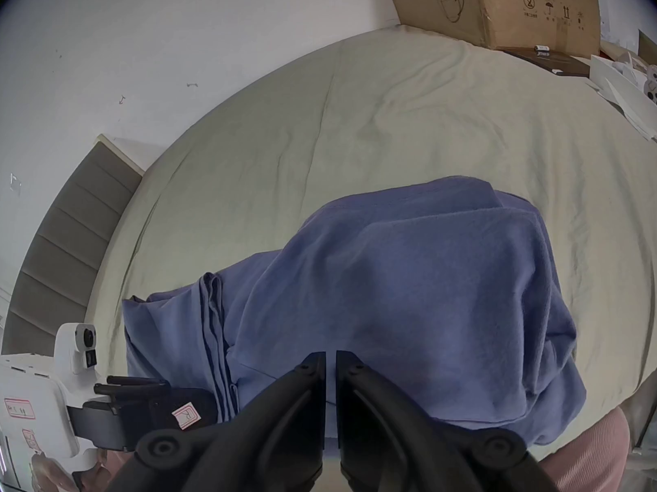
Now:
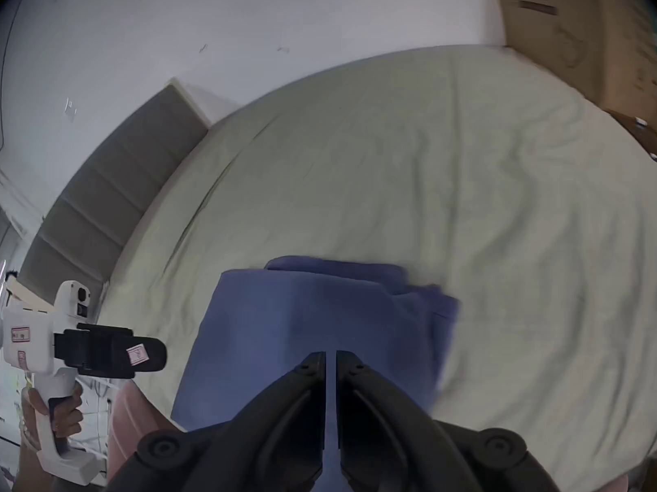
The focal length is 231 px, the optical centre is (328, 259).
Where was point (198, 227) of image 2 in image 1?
[134, 270]
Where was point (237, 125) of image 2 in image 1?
[162, 167]
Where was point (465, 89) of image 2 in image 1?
[341, 76]
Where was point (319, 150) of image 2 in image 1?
[213, 174]
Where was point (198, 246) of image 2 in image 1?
[134, 285]
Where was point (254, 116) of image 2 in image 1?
[174, 156]
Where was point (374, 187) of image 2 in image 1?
[246, 193]
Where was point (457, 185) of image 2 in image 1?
[311, 167]
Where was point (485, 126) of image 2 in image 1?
[349, 104]
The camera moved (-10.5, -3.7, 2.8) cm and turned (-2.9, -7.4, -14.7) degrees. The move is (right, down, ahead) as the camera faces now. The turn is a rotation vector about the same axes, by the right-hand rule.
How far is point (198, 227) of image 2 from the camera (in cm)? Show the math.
In image 1: (134, 270)
Lens distortion: too large to triangulate
Estimated depth: about 41.8 cm
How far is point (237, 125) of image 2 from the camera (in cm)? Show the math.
In image 1: (162, 167)
Lens distortion: too large to triangulate
Estimated depth: about 77.4 cm
